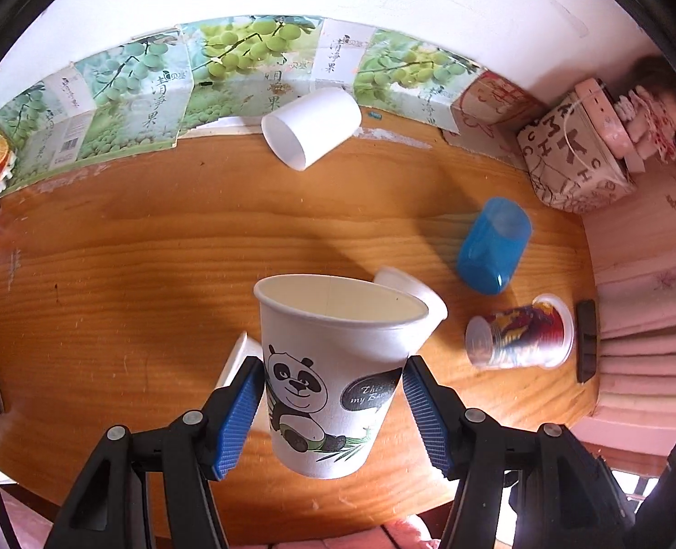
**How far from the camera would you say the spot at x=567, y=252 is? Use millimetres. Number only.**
379

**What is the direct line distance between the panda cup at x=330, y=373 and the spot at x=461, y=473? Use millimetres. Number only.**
53

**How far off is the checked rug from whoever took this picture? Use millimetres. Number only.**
not visible

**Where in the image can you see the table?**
x=148, y=277

